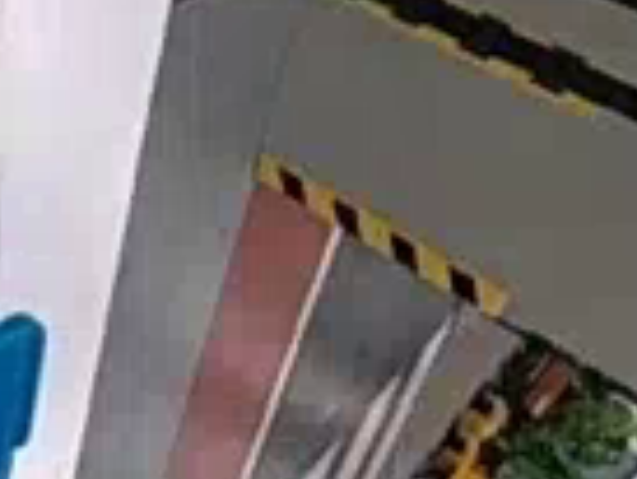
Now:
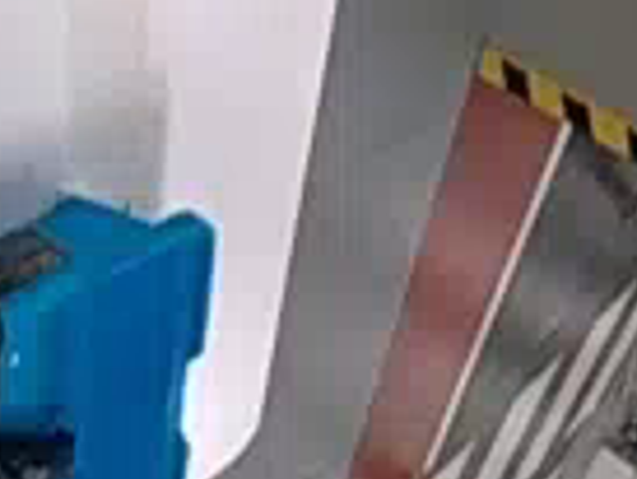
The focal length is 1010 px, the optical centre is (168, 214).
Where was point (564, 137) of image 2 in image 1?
[335, 239]
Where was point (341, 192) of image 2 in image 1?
[133, 291]
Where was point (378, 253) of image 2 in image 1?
[168, 349]
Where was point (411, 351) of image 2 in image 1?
[199, 445]
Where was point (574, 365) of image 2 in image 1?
[349, 453]
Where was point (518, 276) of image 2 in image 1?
[297, 369]
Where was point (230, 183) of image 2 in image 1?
[51, 286]
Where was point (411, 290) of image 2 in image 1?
[198, 384]
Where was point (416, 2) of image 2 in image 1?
[201, 113]
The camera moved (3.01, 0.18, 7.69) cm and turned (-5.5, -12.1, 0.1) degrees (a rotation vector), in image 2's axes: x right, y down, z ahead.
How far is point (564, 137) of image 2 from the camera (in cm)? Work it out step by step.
In image 1: (335, 239)
Lens distortion: small
With the camera's turn undone = (335, 239) rotated by (5.5, 12.1, -0.1) degrees = (566, 140)
Parallax in y = 140 − 137 = 3 px, too small to triangulate
Depth ≈ 370.7 cm
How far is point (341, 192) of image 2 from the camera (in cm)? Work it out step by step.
In image 1: (133, 291)
Lens distortion: small
With the camera's turn undone = (133, 291) rotated by (5.5, 12.1, -0.1) degrees = (348, 194)
Parallax in x = 348 − 341 = 7 px, too small to triangulate
Depth ≈ 261.5 cm
